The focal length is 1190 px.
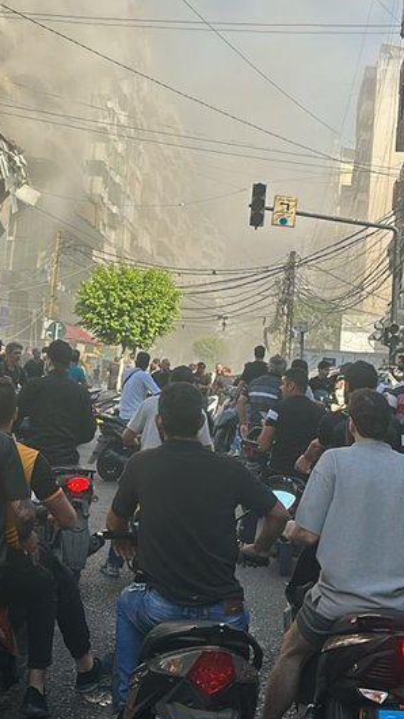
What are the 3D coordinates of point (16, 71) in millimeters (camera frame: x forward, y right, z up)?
(61402, -9731, 15146)

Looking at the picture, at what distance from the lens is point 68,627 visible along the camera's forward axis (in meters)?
5.83

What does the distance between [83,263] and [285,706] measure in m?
71.6

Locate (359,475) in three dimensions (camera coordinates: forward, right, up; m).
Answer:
(4.36, 0.56, -0.41)

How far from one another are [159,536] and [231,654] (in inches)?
26.8

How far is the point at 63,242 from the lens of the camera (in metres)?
67.5

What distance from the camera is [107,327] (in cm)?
5713

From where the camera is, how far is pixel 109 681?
6101 mm

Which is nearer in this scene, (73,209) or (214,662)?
(214,662)

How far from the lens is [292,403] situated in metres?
9.44

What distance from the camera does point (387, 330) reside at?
30.6 m

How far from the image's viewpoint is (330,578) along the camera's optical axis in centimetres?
429

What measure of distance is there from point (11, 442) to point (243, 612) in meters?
1.29

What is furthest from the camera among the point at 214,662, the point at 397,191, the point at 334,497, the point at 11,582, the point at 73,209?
the point at 73,209

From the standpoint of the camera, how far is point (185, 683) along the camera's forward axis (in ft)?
12.0

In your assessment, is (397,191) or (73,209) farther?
(73,209)

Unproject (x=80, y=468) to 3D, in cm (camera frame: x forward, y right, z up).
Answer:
(771, -78, -69)

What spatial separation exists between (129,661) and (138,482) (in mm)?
632

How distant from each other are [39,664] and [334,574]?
69.5 inches

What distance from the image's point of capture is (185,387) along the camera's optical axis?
4.64m

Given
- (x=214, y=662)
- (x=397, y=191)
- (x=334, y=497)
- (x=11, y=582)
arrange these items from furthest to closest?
(x=397, y=191) > (x=11, y=582) > (x=334, y=497) > (x=214, y=662)

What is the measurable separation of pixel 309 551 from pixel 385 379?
16.2 metres

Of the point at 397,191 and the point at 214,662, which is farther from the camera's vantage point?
the point at 397,191
